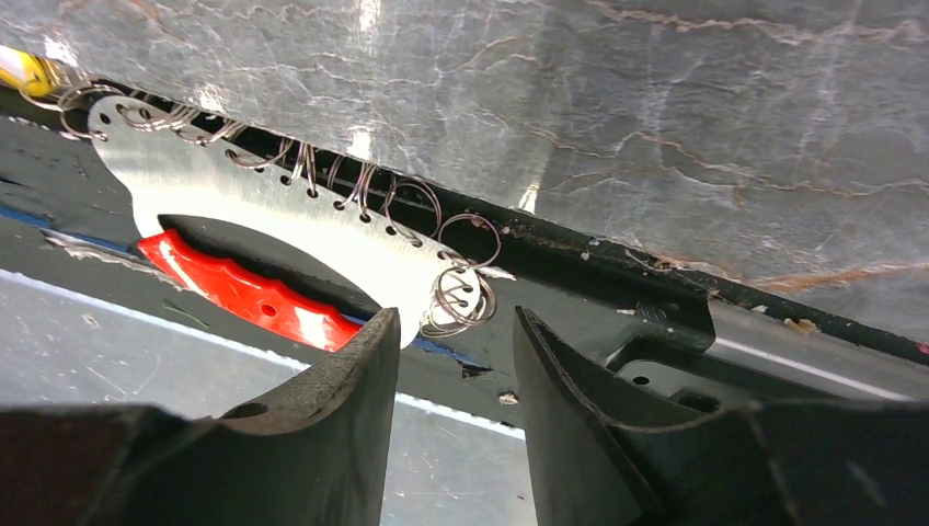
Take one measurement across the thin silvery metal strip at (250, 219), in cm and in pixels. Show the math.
Physical size ≈ 13.7 cm
Opposite edges: (94, 146), (431, 305)
Size in pixels = √((431 - 94)² + (305 - 146)²) = 373 px
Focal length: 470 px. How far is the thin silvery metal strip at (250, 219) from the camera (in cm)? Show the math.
Depth = focal length · physical size / size in pixels = 470 · 13.7 / 373 = 17.3 cm
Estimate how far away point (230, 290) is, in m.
0.205
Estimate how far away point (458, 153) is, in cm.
14.0
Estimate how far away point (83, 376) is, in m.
0.354
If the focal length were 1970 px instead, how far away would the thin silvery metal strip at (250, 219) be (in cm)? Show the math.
Depth = focal length · physical size / size in pixels = 1970 · 13.7 / 373 = 72.4 cm
